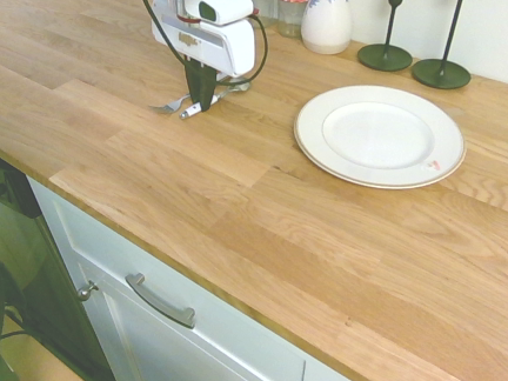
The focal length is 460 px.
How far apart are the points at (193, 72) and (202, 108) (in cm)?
6.3
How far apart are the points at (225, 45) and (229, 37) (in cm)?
2.5
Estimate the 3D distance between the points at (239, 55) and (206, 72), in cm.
9.2
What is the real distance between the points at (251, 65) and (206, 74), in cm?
8.7
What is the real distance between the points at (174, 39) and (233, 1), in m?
0.139
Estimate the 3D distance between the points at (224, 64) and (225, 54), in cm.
1.6
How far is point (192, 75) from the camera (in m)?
0.743
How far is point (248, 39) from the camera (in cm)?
64.5
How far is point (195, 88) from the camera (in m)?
0.752
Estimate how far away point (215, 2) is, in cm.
61.6
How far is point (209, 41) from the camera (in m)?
0.665
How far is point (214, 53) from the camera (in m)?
0.669
